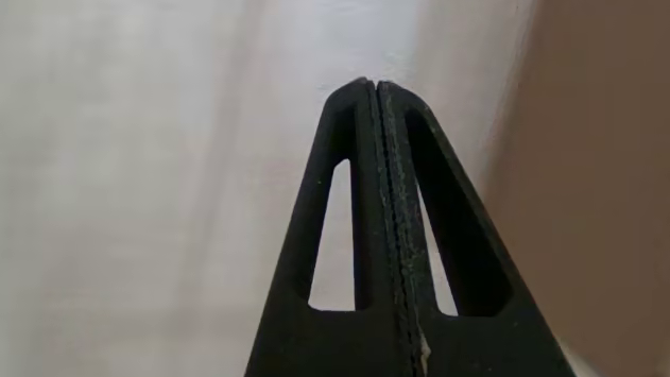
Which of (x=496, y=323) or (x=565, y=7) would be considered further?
(x=565, y=7)

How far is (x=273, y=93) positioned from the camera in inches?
10.32

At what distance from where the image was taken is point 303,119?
272 mm

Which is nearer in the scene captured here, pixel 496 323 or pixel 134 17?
pixel 496 323

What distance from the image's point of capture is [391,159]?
4.01 inches

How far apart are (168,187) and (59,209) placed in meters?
0.039

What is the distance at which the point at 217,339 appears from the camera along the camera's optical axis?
0.975 ft

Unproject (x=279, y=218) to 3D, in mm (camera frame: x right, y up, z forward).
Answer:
(-23, -12, 286)

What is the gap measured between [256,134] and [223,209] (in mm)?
33

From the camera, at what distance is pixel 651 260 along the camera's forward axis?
23.9 cm

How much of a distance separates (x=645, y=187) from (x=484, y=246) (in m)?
0.171

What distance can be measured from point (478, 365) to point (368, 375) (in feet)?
0.039

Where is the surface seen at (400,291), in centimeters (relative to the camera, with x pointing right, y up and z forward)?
(0.8, -1.2, 8.4)

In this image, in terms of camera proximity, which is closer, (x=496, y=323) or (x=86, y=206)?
(x=496, y=323)

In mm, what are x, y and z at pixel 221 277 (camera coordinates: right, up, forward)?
(-47, -36, 286)

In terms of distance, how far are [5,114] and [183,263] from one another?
0.090m

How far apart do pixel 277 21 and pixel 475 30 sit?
86 millimetres

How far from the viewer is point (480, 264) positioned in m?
0.094

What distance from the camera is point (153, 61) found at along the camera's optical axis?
0.237m

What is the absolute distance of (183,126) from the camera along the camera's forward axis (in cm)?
25.2

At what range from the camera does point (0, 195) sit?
0.234 m
